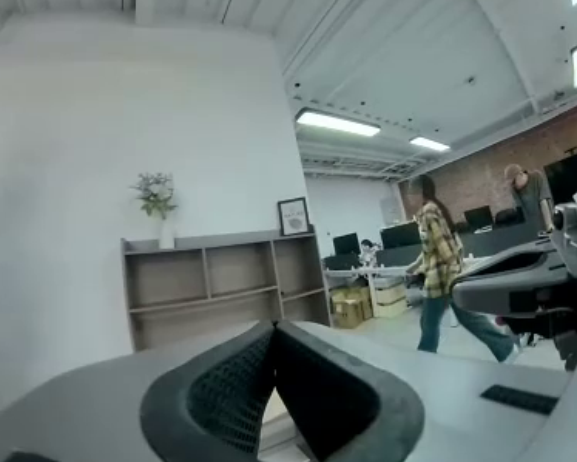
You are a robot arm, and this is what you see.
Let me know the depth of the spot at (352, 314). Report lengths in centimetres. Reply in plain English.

332 centimeters or so.

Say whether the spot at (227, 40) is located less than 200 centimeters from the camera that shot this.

Yep.

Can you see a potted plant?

Yep.

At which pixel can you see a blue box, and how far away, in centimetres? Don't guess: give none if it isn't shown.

none

